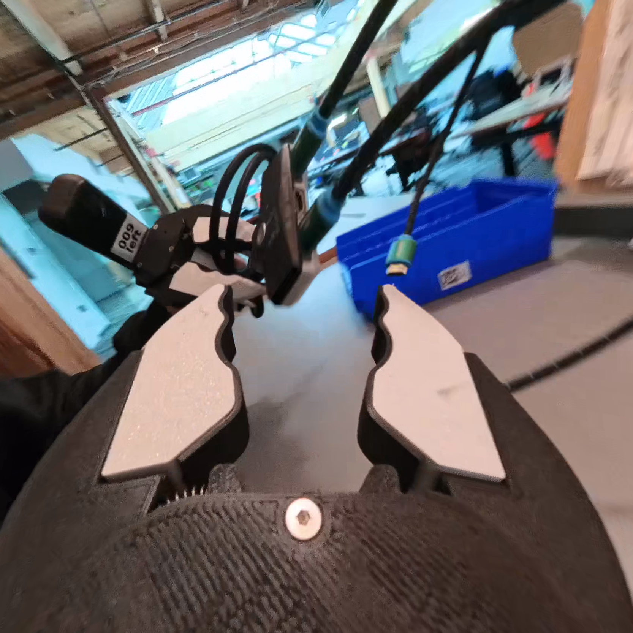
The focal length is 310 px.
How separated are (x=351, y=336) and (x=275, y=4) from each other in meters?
5.908

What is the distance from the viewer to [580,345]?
0.305 metres

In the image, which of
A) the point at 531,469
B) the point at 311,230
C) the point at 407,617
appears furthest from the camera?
the point at 311,230

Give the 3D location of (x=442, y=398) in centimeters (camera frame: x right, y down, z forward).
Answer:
(3.1, 2.0, 7.8)

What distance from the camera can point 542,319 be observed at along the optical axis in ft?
1.154

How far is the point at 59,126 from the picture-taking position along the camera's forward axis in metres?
4.501

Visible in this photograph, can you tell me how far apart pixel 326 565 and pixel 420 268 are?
1.414 ft

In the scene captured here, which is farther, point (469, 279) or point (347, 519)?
point (469, 279)

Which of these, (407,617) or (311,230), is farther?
(311,230)

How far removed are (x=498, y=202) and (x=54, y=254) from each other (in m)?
5.998

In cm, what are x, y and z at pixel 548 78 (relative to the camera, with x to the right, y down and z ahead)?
(143.6, -148.3, 190.8)

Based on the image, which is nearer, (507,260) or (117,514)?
(117,514)

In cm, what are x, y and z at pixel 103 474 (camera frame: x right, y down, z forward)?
(-4.2, 3.1, 5.9)

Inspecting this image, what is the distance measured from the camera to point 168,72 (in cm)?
418.6

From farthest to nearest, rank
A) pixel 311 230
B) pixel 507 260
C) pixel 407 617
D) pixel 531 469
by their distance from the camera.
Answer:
pixel 507 260
pixel 311 230
pixel 531 469
pixel 407 617

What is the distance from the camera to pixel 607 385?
262 millimetres

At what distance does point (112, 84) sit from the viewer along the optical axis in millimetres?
4038

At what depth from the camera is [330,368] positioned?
43.2 cm

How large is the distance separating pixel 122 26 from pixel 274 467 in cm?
574.3

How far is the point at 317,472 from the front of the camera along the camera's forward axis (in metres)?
0.300

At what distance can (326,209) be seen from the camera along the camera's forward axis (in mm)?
131

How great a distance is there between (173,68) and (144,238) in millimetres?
5541

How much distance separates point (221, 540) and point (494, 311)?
1.387 feet
